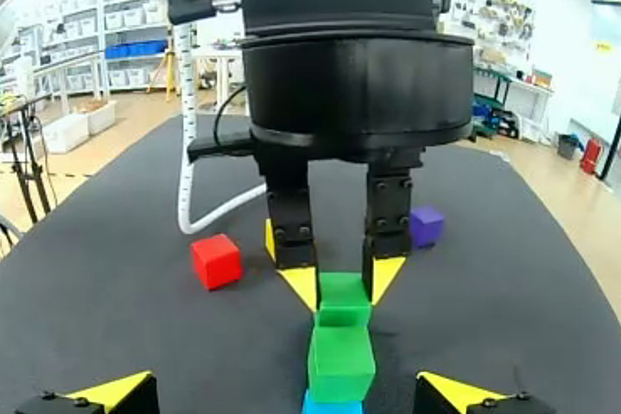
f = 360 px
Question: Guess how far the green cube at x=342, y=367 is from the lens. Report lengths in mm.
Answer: approximately 166 mm

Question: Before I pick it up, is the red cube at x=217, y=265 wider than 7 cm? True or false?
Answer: false

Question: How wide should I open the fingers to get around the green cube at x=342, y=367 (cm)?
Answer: approximately 3.2 cm

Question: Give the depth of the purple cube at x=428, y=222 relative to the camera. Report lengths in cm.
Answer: approximately 33.7 cm

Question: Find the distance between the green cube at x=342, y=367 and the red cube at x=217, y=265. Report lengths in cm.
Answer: approximately 14.5 cm

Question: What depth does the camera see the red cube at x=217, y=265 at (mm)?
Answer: approximately 275 mm

